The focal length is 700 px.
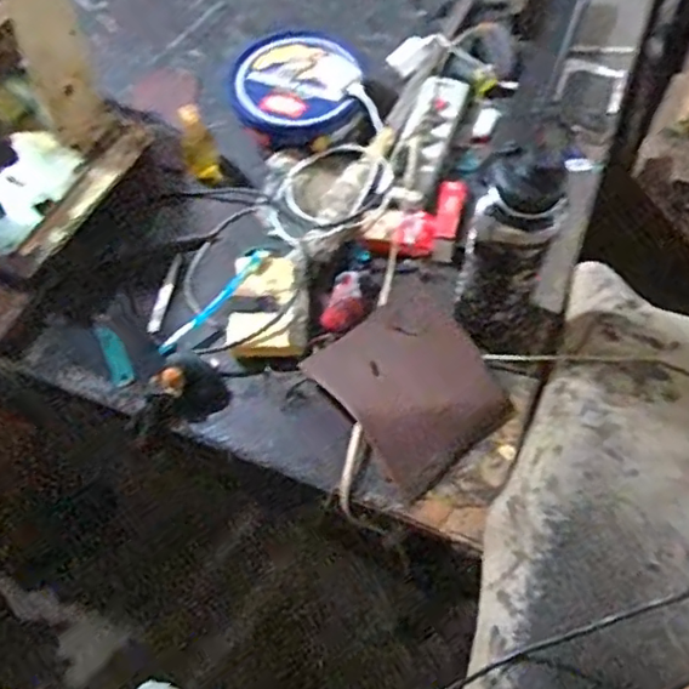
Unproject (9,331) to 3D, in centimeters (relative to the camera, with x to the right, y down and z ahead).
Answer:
(-42.3, -1.6, 87.7)

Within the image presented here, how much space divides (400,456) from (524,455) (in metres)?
0.137

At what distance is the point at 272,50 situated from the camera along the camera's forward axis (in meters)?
1.009

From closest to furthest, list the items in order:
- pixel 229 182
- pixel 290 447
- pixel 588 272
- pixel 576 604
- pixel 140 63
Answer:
pixel 576 604
pixel 290 447
pixel 588 272
pixel 229 182
pixel 140 63

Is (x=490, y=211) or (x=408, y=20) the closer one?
(x=490, y=211)

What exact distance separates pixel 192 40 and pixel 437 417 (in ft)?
2.565

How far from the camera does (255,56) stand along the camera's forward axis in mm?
1013

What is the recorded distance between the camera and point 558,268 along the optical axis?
2.938 ft

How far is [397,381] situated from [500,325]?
14.8 cm

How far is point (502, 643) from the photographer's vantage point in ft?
2.156

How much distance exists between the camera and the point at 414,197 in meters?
0.921

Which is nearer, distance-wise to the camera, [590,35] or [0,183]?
[0,183]

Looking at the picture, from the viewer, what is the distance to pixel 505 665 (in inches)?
25.17

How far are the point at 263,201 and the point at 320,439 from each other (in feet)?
1.199

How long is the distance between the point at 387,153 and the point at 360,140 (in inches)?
1.75

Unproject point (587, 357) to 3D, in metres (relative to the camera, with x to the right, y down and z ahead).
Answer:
(0.277, 0.015, 0.794)

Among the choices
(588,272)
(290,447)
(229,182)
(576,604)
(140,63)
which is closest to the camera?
(576,604)

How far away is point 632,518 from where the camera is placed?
0.699 m

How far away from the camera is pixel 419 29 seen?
114.0 cm

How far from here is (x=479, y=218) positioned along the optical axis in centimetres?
70.6

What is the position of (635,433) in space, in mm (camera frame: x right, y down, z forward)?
(311, 95, 745)

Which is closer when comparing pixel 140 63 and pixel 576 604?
pixel 576 604

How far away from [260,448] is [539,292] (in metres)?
0.394
